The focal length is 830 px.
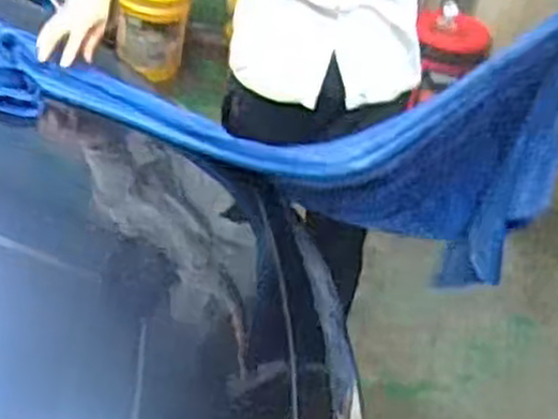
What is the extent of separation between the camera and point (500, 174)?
5.002 feet

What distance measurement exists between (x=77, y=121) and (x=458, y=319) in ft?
3.894

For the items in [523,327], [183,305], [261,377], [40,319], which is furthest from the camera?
[523,327]

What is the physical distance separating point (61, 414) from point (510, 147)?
119.3 cm

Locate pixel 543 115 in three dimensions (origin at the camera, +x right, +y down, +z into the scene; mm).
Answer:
(446, -157, 1464)

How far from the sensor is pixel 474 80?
1.468 meters

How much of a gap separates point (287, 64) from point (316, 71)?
62 mm

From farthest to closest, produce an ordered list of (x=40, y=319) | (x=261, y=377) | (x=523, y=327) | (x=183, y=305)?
(x=523, y=327)
(x=40, y=319)
(x=183, y=305)
(x=261, y=377)

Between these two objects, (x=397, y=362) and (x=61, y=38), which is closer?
(x=61, y=38)

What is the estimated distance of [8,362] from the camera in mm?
2136

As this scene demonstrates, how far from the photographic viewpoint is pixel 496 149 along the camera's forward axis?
151.0cm

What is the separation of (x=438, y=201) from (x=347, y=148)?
0.201 metres

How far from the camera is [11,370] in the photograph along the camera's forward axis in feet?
6.982

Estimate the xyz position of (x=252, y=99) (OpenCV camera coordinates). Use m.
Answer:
(-0.054, -0.210, 1.626)

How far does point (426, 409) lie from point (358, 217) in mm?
532

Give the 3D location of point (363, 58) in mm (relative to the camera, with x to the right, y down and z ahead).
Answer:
(150, -270, 1547)

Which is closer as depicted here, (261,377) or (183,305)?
(261,377)

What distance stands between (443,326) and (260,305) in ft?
3.446

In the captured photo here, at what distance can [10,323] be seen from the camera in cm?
210.9

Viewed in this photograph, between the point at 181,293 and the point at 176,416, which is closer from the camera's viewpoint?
the point at 176,416

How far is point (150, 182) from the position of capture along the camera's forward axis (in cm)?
155.4

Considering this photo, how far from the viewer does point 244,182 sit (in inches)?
56.99

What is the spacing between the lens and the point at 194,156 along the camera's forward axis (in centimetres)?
144.9
